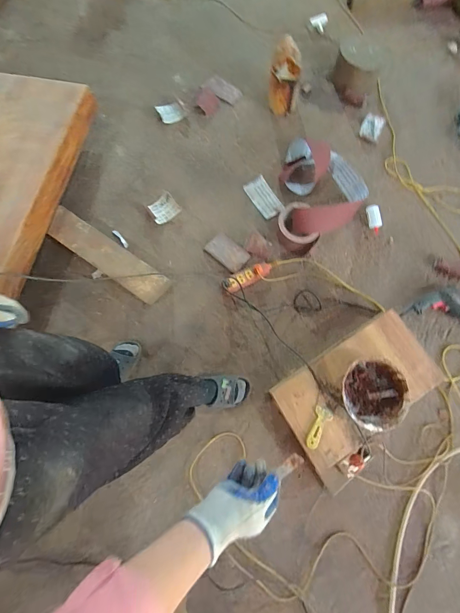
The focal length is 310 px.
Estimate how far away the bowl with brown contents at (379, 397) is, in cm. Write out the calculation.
Opposite edges: (375, 360), (375, 433)
Real span ≈ 23.1 cm
Span in the image = 433 - 360 = 73 px
Distance = focal length × real span / span in the image = 310 × 23.1 / 73 = 98.1 cm
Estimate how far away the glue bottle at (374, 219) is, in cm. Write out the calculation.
Opposite edges: (371, 204), (377, 234)
Real span ≈ 13.1 cm
Span in the image = √((377 - 371)² + (234 - 204)²) = 31 px
Distance = focal length × real span / span in the image = 310 × 13.1 / 31 = 131.0 cm
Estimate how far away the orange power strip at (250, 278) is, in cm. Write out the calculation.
Opposite edges: (223, 289), (272, 266)
Real span ≈ 21.9 cm
Span in the image = √((272 - 223)² + (289 - 266)²) = 54 px
Distance = focal length × real span / span in the image = 310 × 21.9 / 54 = 125.7 cm
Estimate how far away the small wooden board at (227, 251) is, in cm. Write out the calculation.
Opposite edges: (210, 240), (243, 267)
Real span ≈ 18.0 cm
Span in the image = √((243 - 210)² + (267 - 240)²) = 43 px
Distance = focal length × real span / span in the image = 310 × 18.0 / 43 = 129.8 cm
